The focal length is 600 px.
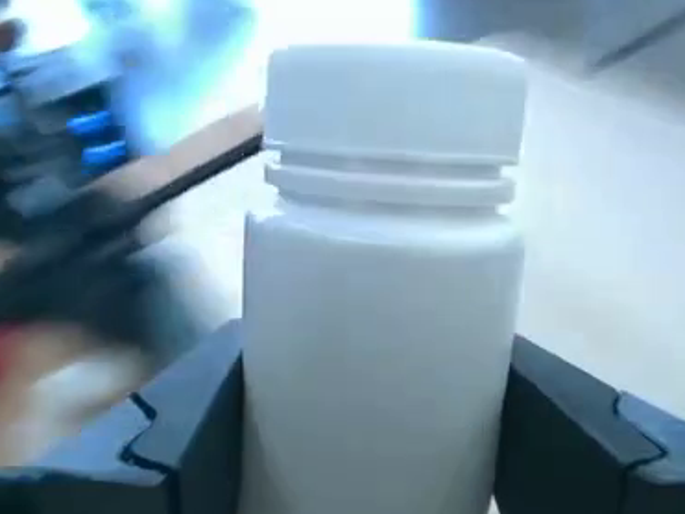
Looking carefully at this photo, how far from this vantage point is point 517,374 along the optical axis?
0.277 feet

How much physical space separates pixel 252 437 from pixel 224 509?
0.010 metres

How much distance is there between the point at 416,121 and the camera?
73 millimetres

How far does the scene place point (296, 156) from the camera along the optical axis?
0.079 m

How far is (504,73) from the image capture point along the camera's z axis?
7.5 cm

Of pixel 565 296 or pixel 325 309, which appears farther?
pixel 565 296

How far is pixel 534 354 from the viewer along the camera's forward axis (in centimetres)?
9.0

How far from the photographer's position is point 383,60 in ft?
0.234

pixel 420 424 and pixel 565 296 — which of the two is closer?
pixel 420 424

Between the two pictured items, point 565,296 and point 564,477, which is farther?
point 565,296

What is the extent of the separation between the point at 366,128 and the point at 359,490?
0.153 feet

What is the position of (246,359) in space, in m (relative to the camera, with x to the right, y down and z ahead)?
(-0.014, 0.015, 0.087)

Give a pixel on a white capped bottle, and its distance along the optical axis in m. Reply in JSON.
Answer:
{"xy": [384, 363], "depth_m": 0.076}

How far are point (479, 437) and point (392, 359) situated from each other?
0.019m

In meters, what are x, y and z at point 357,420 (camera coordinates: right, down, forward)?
(0.002, 0.021, 0.078)

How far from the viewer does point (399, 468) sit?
7.9cm

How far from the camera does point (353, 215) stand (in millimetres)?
76

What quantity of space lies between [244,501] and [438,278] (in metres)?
0.047

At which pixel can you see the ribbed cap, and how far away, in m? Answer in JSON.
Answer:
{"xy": [396, 104], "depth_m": 0.072}
